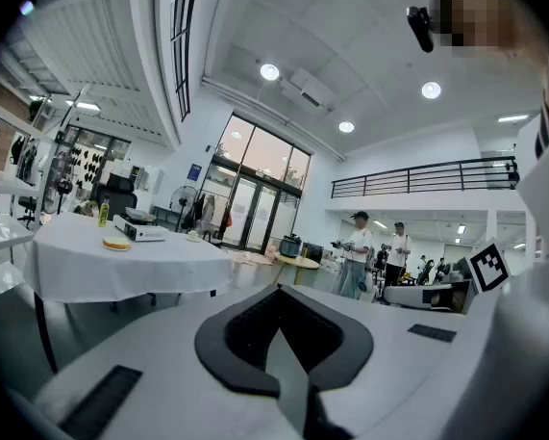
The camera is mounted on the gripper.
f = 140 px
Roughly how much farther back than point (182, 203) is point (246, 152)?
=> About 1.66 metres
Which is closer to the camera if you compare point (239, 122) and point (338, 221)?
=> Point (239, 122)
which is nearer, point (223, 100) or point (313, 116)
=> Point (223, 100)
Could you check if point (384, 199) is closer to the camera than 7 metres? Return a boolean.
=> True
